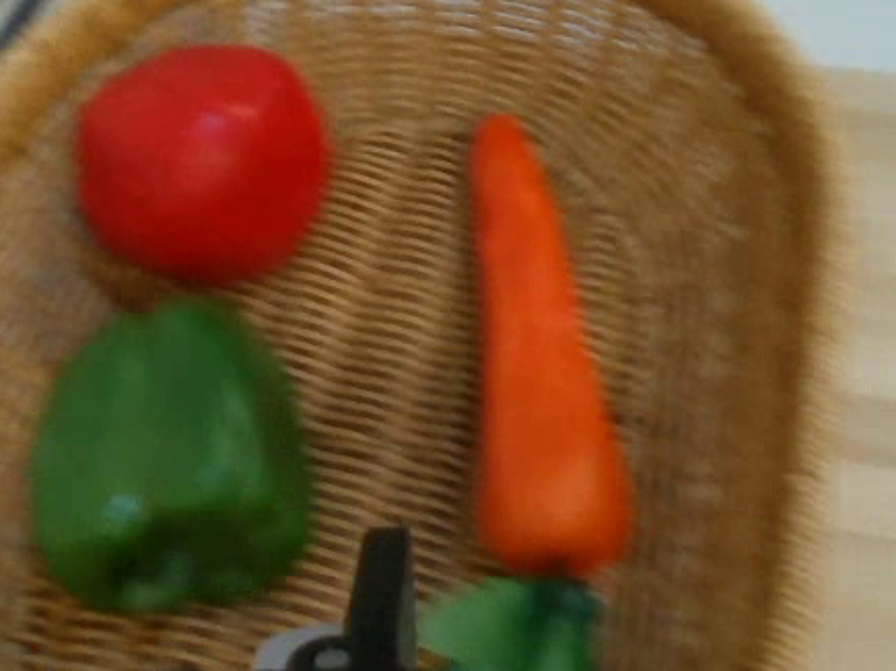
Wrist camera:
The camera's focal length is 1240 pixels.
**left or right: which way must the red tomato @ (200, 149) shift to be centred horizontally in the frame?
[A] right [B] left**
A

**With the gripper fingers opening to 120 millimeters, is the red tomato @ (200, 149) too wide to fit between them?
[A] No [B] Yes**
A

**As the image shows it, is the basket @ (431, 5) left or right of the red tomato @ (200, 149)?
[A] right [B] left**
A

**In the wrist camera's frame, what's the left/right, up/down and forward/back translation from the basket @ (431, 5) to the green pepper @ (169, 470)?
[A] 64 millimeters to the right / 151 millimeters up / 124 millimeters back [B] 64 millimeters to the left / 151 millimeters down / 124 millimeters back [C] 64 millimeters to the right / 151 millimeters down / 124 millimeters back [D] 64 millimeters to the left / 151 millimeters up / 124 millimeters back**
B

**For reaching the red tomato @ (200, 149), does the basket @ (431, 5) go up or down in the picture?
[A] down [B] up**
A

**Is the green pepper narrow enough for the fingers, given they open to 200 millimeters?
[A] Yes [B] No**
A

